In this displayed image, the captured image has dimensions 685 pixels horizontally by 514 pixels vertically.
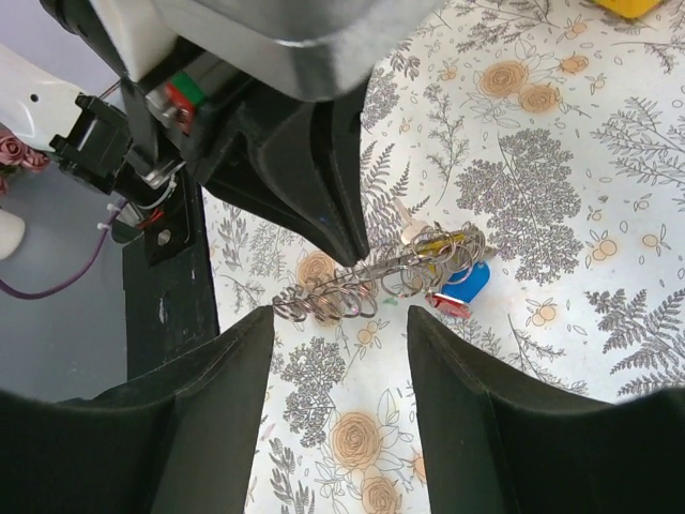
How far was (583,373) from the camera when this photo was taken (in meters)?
0.26

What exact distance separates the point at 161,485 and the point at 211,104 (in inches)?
2.93

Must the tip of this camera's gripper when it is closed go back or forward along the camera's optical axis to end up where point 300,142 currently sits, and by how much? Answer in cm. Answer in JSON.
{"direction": "back", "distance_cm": 2.6}

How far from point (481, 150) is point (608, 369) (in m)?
0.19

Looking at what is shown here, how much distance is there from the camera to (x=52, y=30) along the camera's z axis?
626 millimetres

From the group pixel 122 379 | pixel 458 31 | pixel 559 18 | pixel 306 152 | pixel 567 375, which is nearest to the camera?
pixel 306 152

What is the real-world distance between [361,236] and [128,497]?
145 mm

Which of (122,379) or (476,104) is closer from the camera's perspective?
(476,104)

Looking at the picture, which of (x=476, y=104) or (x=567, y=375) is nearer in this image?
(x=567, y=375)

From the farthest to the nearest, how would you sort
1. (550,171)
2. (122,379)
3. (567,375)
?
1. (122,379)
2. (550,171)
3. (567,375)

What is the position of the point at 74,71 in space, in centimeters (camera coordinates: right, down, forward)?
(-44.0, -31.2, 68.0)

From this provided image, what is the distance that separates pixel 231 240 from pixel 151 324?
129 millimetres

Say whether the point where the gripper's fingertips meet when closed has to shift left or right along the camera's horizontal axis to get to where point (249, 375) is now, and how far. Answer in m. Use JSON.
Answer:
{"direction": "left", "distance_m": 0.023}

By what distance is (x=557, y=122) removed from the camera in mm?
331

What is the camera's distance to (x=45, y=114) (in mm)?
380

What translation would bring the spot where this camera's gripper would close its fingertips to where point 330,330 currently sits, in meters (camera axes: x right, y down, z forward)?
(-0.009, 0.039, 0.205)

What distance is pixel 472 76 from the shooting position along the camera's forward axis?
1.259ft

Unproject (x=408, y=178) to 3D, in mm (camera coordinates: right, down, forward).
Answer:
(58, -74, 375)

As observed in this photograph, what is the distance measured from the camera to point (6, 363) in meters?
0.56

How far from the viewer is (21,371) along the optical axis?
0.54 meters

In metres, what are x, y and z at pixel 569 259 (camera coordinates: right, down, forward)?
(0.157, -0.001, 0.290)

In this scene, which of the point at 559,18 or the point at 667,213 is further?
the point at 559,18

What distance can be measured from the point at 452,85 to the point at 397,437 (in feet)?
1.02

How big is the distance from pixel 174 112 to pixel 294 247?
1.010 feet

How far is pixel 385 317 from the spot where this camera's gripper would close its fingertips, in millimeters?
192

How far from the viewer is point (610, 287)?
0.27 meters

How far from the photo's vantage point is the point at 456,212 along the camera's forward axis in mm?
341
